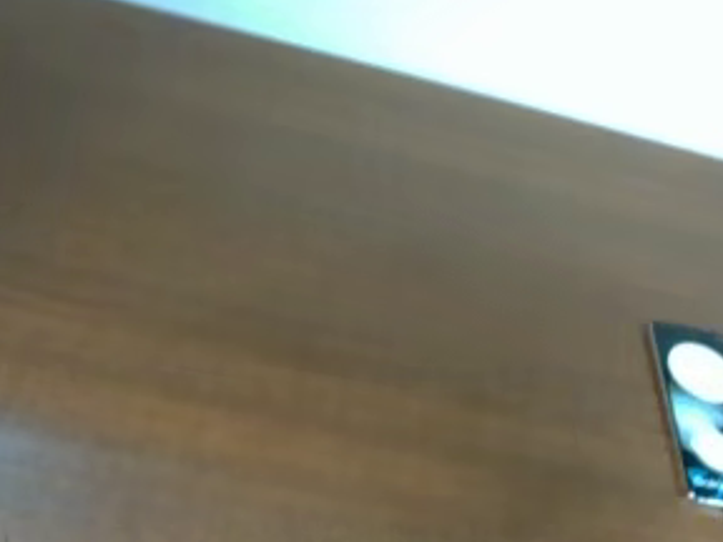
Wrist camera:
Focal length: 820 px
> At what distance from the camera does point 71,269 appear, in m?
0.552 metres
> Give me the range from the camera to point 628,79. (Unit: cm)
82.1 centimetres
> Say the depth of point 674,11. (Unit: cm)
77.3 centimetres
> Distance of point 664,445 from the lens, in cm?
54.1 centimetres
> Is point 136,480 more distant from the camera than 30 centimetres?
yes
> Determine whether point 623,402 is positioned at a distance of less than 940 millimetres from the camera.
yes
